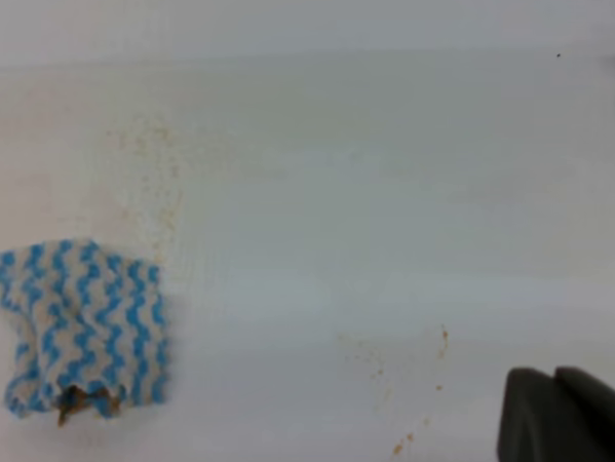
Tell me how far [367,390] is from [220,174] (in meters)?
0.194

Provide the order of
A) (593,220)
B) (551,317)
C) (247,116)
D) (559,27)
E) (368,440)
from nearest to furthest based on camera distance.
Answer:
(368,440)
(551,317)
(593,220)
(247,116)
(559,27)

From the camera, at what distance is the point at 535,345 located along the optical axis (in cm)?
31.7

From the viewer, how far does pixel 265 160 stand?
0.437 meters

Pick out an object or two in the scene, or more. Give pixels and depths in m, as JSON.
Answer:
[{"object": "rag", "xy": [79, 332], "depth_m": 0.284}]

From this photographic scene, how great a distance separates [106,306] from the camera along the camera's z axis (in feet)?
1.003

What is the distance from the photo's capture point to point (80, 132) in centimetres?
46.0

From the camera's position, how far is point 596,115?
1.608 feet

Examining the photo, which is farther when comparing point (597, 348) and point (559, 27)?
point (559, 27)

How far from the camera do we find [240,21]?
541mm

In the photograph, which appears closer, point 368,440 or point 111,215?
point 368,440

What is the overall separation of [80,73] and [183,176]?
0.180m

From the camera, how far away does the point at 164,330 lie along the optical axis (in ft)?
1.020

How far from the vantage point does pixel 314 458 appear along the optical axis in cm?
26.7

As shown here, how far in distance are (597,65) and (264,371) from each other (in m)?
0.426

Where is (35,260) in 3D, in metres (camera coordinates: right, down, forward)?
(-0.141, 0.015, 0.323)

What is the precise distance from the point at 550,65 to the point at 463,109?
116 mm

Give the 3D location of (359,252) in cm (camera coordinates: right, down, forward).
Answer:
(3.1, 1.2, 36.7)
